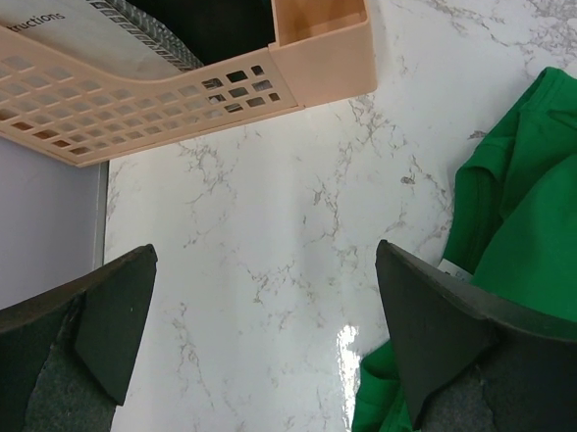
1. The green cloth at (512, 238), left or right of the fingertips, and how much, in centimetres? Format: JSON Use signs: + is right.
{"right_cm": 15.4}
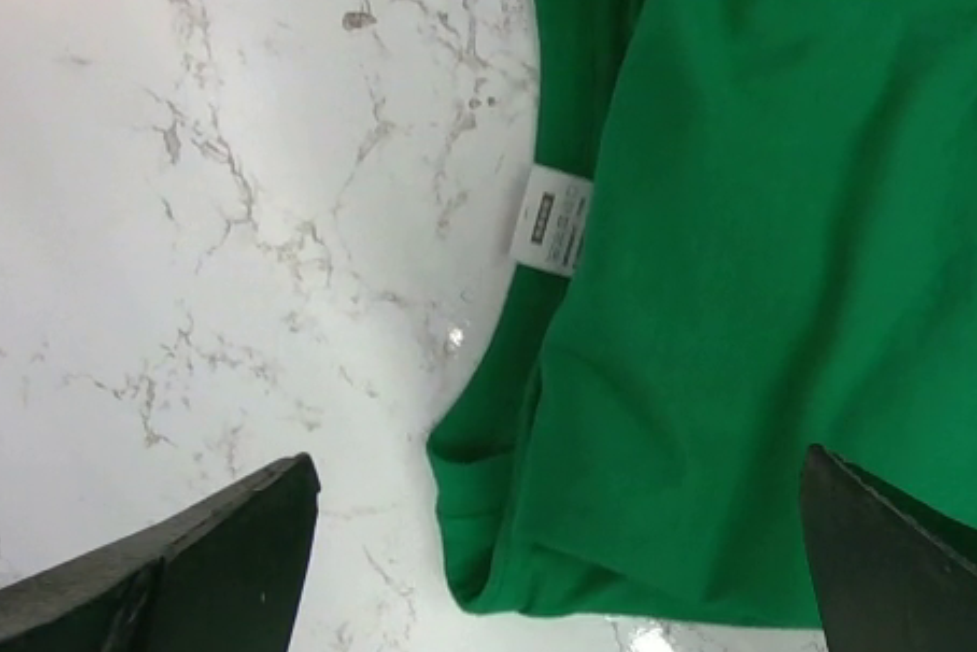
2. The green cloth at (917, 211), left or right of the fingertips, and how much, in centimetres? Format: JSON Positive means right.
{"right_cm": 10.8}
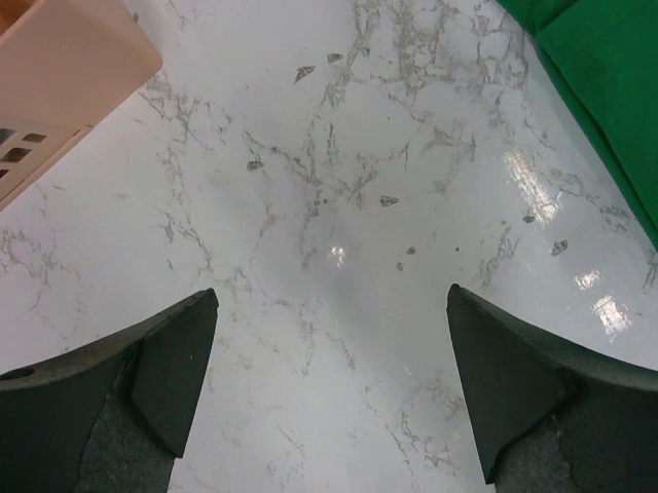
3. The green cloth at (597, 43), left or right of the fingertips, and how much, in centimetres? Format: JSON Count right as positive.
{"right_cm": 13.1}
